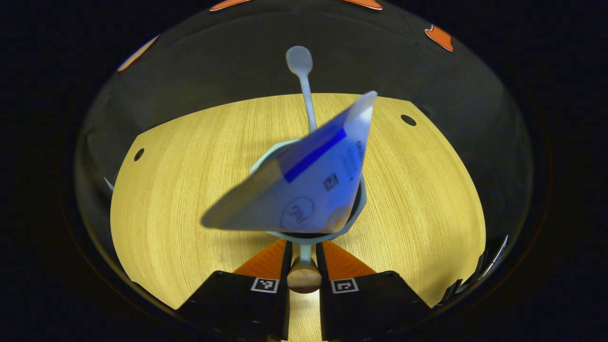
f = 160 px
Question: the depth at the spot at (364, 237), in millimetres? No need to be exact. Reply in plain English.
Answer: The camera is 187 millimetres from the spot at (364, 237).

Question: the depth at the spot at (404, 198), in millimetres? No need to be exact. Reply in plain English.
Answer: The camera is 218 millimetres from the spot at (404, 198).

Question: the depth at the spot at (368, 235), in millimetres? No need to be exact. Reply in plain English.
Answer: The camera is 188 millimetres from the spot at (368, 235).

Question: the depth at the spot at (315, 265), in millimetres? No need to be exact. Reply in plain English.
Answer: The camera is 95 millimetres from the spot at (315, 265).

